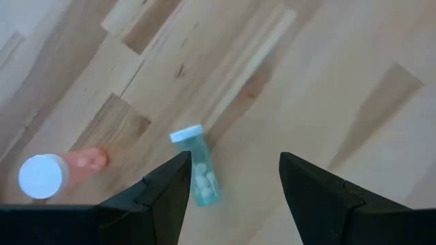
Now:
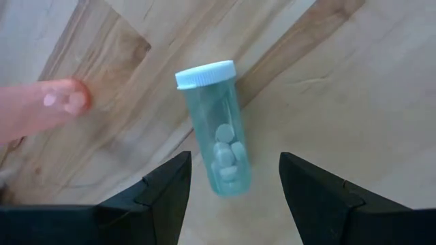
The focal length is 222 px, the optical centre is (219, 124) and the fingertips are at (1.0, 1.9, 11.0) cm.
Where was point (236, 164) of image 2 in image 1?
[211, 186]
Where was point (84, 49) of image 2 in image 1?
[105, 128]
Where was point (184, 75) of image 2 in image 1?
[175, 135]
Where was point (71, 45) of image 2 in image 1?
[97, 126]
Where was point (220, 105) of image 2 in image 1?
[197, 150]
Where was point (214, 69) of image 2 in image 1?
[192, 130]
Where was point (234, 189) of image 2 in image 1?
[211, 202]
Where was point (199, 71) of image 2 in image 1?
[183, 132]
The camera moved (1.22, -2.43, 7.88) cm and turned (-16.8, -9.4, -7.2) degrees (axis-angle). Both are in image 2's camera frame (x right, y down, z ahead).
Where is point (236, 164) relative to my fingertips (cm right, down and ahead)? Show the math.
Same point in image 1: (211, 186)
Lens distortion: small
Without the rotation = (211, 186) rotated by (16.8, 9.4, 7.2) degrees = (244, 120)
Shift in y = 120 - 164 = -44 px
Pixels from centre = 120 - 124 = -4 px
Depth = (focal length * move down - pixels from centre * move ahead) / shift = (222 * (-2.43) - (-4) * 7.88) / (-44) = (-539.46 - (-31.52)) / (-44) = -507.94 / (-44) = 11.5 cm
Right of the camera = (x - centre x) * depth / focal length = (236 - 219) * 11.5 / 222 = 0.9 cm
Down from the camera = (y - centre y) * depth / focal length = (164 - 124) * 11.5 / 222 = 2.1 cm
Offset = (right, down, depth) - fingertips = (0.9, 2.1, 11.5) - (1.0, 1.9, 11.0) = (-0.1, 0.2, 0.5) cm
Would the fingertips close on that exact spot? yes
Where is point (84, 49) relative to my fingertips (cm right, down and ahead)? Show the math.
Same point in image 1: (105, 128)
Lens distortion: small
Without the rotation = (105, 128) rotated by (16.8, 9.4, 7.2) degrees = (148, 51)
Shift in x = 148 - 84 = 64 px
Pixels from centre = 148 - 219 = -71 px
Depth = (focal length * move right - pixels from centre * move ahead) / shift = (222 * 1.22 - (-71) * 7.88) / 64 = (270.84 - (-559.48)) / 64 = 830.32 / 64 = 13.0 cm
Right of the camera ~ -8.1 cm
Down from the camera ~ -4.5 cm
Offset = (right, down, depth) - fingertips = (-8.1, -4.5, 13.0) - (1.0, 1.9, 11.0) = (-9.1, -6.4, 2.0) cm
Would the fingertips close on that exact spot? no
